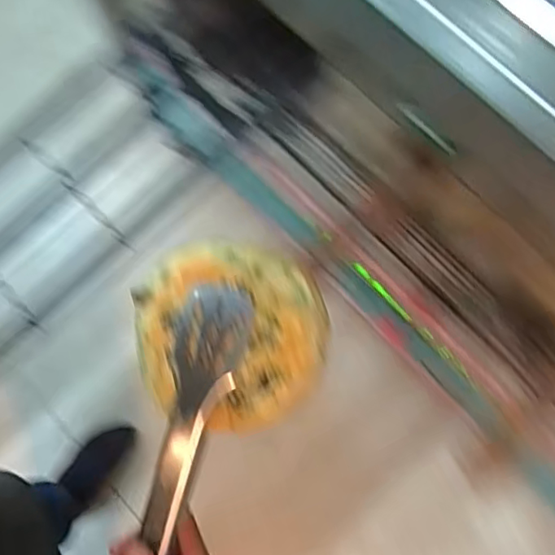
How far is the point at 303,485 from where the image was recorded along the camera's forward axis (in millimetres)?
1147

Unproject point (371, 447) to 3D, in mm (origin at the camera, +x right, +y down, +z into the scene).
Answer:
(175, 316, 1127)

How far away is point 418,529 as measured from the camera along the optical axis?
1100 millimetres

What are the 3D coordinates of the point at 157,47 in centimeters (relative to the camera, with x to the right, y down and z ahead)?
(-11.7, -22.4, 54.8)

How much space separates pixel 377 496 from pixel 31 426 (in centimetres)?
67.3

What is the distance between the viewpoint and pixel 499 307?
56.0cm

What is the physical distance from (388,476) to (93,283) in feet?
2.553

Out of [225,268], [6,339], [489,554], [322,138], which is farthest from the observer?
[489,554]

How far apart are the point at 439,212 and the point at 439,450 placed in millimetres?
689

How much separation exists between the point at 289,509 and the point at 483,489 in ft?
1.164

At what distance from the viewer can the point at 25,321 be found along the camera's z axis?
0.522m

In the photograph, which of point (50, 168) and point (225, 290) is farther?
point (50, 168)

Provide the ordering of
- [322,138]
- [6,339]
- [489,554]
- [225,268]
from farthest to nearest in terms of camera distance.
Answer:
[489,554]
[322,138]
[6,339]
[225,268]

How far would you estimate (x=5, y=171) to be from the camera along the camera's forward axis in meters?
0.531

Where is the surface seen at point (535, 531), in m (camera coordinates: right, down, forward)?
(0.433, 0.425, 1.035)

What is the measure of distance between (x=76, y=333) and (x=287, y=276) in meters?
0.936

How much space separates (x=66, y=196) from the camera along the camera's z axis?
532 mm

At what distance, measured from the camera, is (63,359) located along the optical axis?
46.09 inches

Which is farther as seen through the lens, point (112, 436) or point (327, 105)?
point (112, 436)

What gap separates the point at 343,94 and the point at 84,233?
0.882 feet

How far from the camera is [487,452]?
1.062 m

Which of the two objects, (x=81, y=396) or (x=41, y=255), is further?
(x=81, y=396)

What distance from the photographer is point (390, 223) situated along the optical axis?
0.588 meters
